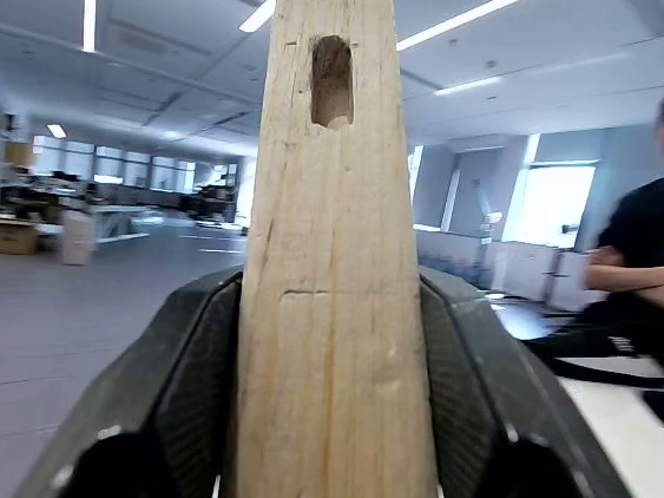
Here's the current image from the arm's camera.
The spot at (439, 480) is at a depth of 6.5 cm.
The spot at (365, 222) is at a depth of 8.2 cm.
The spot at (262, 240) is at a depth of 8.1 cm.
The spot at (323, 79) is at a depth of 10.3 cm.
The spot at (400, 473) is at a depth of 6.3 cm.
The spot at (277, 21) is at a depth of 10.8 cm.
